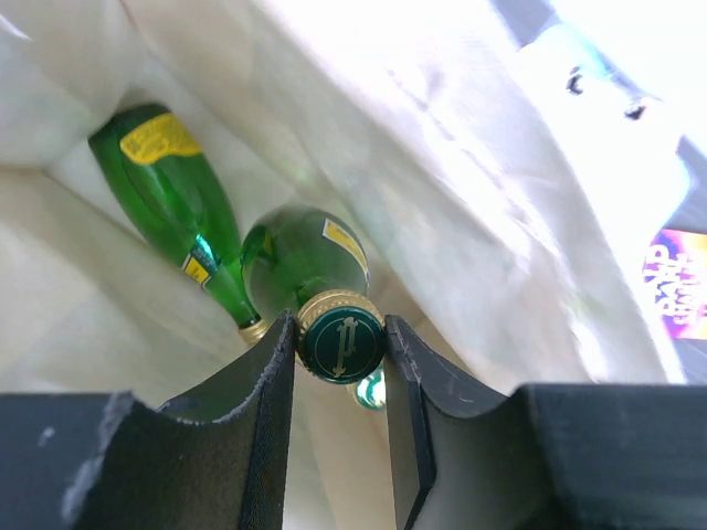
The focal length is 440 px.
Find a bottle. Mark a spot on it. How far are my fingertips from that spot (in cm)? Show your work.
Where the fingertips would meet: at (344, 320), depth: about 14.9 cm
Bottle: at (160, 177), depth: about 28.3 cm
Forward = object depth - fingertip depth = 28.3 - 14.9 = 13.4 cm
Right of the fingertips: about -12.4 cm
Down from the fingertips: about -7.7 cm
Straight-line distance = sqrt(forward^2 + right^2 + down^2) = sqrt(13.4^2 + (-12.4)^2 + (-7.7)^2) = 19.8 cm
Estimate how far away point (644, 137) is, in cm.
46.8
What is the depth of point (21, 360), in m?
0.33
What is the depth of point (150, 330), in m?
0.35
